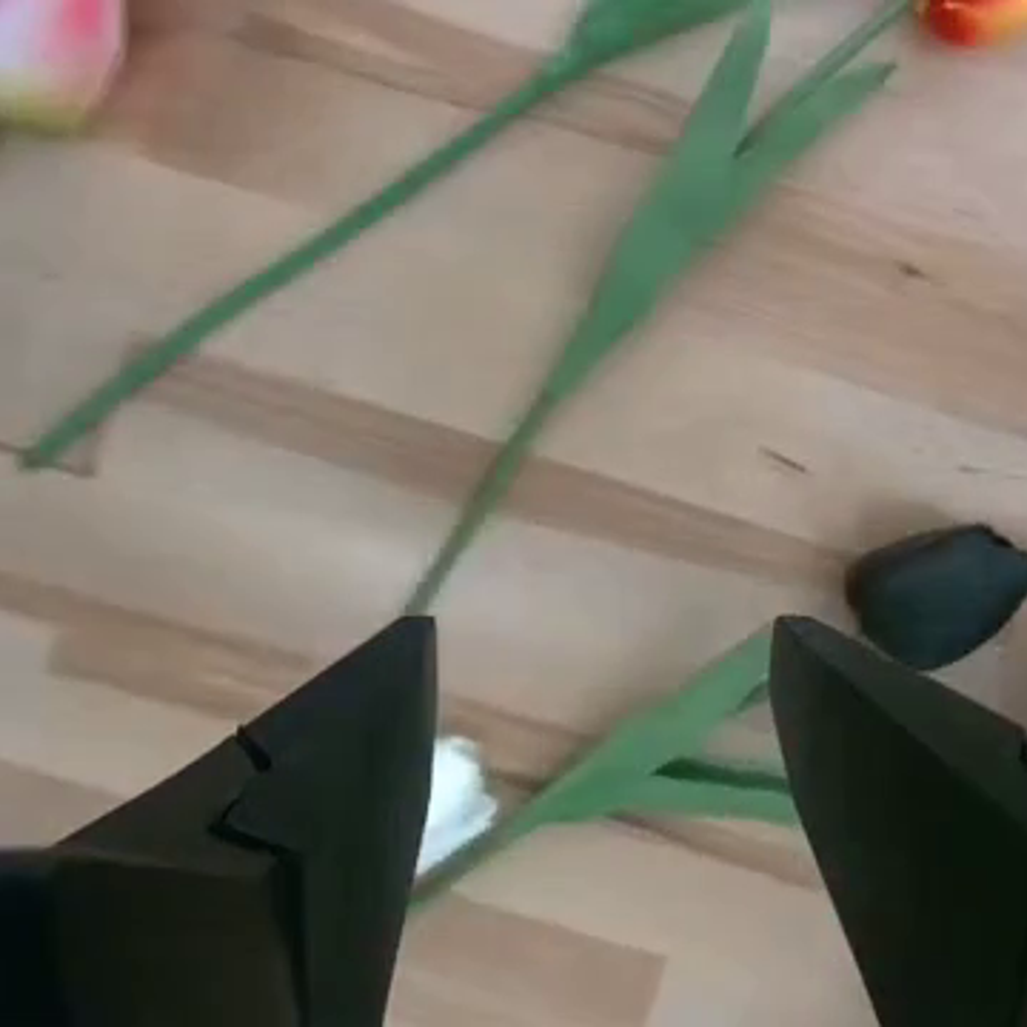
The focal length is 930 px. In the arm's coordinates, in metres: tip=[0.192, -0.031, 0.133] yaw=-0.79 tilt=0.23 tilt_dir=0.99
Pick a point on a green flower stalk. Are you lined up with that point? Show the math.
Green flower stalk: at (594, 47)
Where the gripper would land: (601, 494)
Gap right in the image ≈ -0.003 m
Gap up in the image ≈ 0.119 m
Image right, in the arm's axes = (cos(yaw), sin(yaw)) = (cos(-0.79), sin(-0.79)) = (0.704, -0.710)
Image up, in the arm's axes = (-sin(yaw), cos(yaw)) = (0.710, 0.704)
Move = gap right × image right + gap up × image up = -0.003 × (0.704, -0.710) + 0.119 × (0.710, 0.704) = (0.082, 0.086) m
Target = tip + move = (0.192, -0.031) + (0.082, 0.086) = (0.274, 0.055) m
Distance to move = √(0.082² + 0.086²) = 0.119 m
Lined up (within 0.02 m)? 0.119 ≥ 0.02, so no
